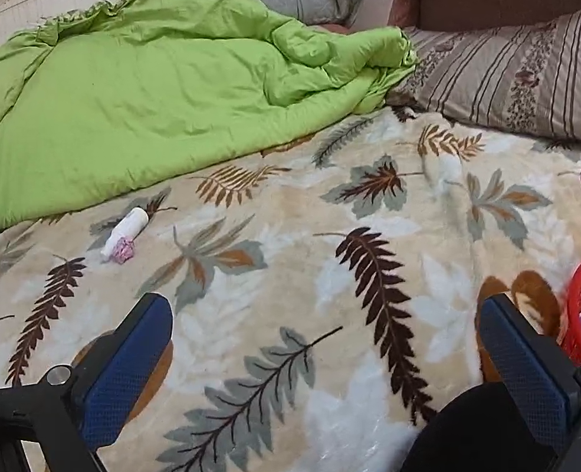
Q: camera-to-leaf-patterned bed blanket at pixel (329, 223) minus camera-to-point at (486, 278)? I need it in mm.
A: 128 millimetres
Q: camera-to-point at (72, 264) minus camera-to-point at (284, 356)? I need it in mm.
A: 157 millimetres
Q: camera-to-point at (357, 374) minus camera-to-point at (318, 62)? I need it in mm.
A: -464 millimetres
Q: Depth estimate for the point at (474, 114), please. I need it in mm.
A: 591 millimetres
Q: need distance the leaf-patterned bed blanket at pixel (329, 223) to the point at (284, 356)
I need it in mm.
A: 193 millimetres
